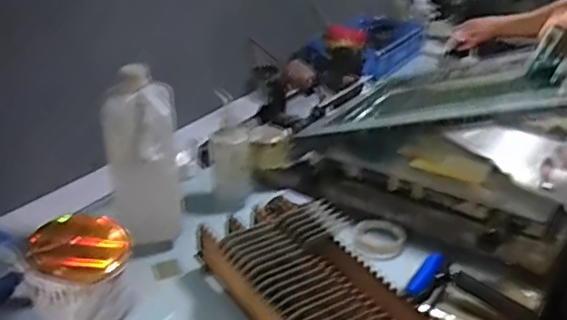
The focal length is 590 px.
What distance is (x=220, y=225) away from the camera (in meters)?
1.007

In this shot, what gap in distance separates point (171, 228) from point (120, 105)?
25.4cm

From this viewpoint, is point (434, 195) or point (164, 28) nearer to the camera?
point (434, 195)

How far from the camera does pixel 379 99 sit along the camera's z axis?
130.4 cm

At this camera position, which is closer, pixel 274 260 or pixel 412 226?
pixel 274 260

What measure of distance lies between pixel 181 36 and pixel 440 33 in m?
1.026

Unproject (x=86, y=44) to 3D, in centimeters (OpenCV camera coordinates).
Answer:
(-43.6, -25.7, 130.8)

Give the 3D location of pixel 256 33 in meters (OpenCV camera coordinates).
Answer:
(-0.093, -0.438, 2.042)

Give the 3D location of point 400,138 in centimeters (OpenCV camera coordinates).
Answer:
(23.7, -4.3, 119.9)

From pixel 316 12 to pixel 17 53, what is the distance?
4.613ft

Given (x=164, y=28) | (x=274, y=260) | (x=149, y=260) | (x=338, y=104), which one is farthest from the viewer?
(x=164, y=28)

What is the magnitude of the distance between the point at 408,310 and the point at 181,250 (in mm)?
425

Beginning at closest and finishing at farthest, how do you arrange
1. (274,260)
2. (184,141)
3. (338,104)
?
(274,260), (338,104), (184,141)

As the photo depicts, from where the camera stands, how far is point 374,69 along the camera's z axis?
1.750 m

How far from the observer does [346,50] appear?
4.635 feet

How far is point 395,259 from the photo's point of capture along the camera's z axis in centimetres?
101.4

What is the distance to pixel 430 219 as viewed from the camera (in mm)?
1135

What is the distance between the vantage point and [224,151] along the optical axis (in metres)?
1.114

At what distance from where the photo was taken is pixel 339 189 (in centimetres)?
119.1

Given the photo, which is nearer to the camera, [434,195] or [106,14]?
[434,195]

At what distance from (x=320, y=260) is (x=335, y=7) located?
1639 mm

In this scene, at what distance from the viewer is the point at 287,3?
2115 mm

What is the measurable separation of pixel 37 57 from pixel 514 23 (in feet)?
4.174
